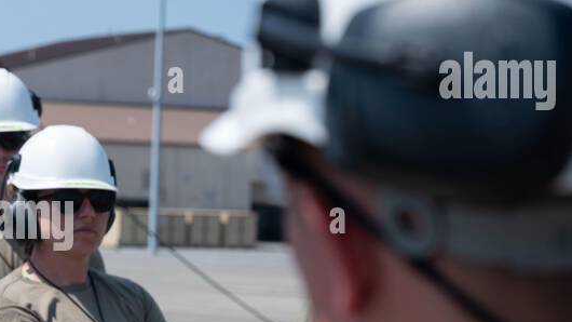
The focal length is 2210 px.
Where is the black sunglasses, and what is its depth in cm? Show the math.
Location: (79, 197)
Opposite edges: (35, 196), (117, 201)
Span in the image = √((117 − 35)² + (201 − 196)²) = 82 px
Actual span ≈ 16.0 cm
Depth = focal length × actual span ÷ span in the image = 2210 × 16.0 ÷ 82 = 431.2 cm
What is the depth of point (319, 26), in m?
2.058
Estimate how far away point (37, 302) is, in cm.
415.0
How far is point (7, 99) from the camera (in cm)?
482.4
